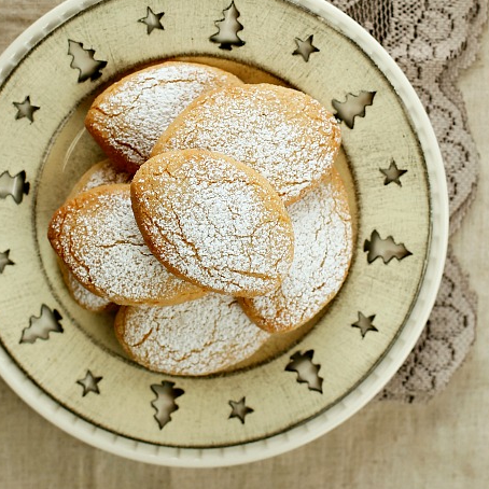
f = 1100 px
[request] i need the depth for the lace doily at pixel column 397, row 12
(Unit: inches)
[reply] 19.6
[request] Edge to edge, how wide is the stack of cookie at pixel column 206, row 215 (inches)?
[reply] 4.8
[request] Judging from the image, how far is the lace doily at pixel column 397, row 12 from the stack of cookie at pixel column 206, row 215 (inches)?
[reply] 5.5
